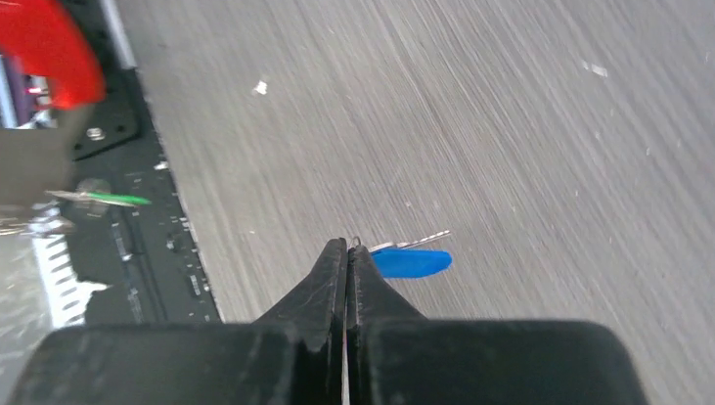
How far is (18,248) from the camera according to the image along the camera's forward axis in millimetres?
352

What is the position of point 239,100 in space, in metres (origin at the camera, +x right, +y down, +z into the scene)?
(-0.105, -0.091, 0.374)

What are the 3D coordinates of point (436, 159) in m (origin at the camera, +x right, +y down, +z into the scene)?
(0.066, -0.035, 0.353)

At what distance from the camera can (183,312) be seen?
336 millimetres

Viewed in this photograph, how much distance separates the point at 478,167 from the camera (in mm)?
350

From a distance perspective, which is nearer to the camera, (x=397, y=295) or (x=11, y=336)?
(x=397, y=295)

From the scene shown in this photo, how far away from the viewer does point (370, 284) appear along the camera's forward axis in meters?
0.102

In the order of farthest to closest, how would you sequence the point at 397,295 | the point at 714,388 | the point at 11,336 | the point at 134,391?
the point at 11,336
the point at 714,388
the point at 397,295
the point at 134,391

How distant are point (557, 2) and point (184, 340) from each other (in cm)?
44.1

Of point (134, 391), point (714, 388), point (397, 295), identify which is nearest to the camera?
point (134, 391)

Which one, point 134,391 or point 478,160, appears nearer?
point 134,391

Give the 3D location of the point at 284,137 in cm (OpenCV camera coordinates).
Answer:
(-6.3, -5.6, 36.4)

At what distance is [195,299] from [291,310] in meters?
0.283

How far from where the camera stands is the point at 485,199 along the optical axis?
0.344 metres

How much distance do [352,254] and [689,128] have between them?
1.185 ft

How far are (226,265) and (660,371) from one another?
341 mm

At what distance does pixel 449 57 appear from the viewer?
0.373 m

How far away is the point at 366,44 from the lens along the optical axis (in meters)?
0.379

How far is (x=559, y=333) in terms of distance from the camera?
1.36 inches

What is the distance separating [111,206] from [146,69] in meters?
0.129

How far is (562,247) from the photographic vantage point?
33.3 cm

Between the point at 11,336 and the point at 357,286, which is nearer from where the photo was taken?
the point at 357,286

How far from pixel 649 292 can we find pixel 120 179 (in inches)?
17.32
